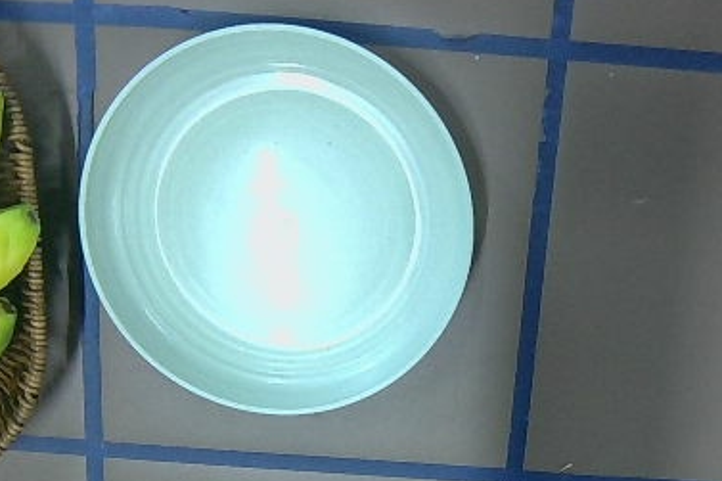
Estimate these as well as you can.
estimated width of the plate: 196 mm
